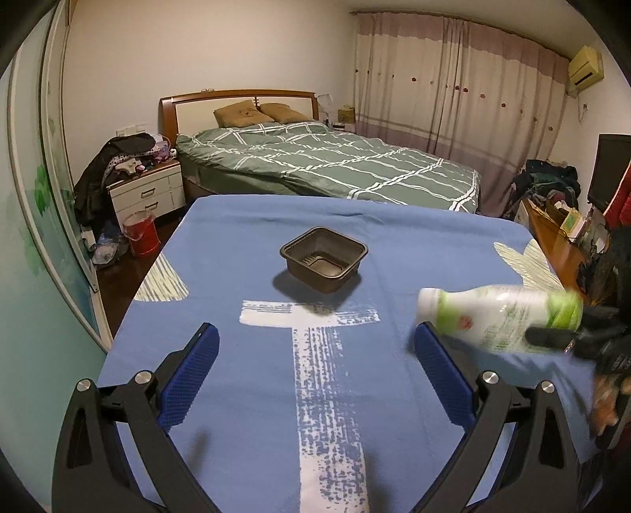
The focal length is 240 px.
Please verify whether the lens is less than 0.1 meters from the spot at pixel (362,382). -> no
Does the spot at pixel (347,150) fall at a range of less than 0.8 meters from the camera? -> no
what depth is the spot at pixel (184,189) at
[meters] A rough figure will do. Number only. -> 1.6
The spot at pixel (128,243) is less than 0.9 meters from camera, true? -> no
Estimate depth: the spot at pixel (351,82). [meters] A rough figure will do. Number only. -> 2.7
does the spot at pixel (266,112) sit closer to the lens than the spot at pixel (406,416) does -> no
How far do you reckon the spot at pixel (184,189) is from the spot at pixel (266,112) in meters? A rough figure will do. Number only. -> 1.1
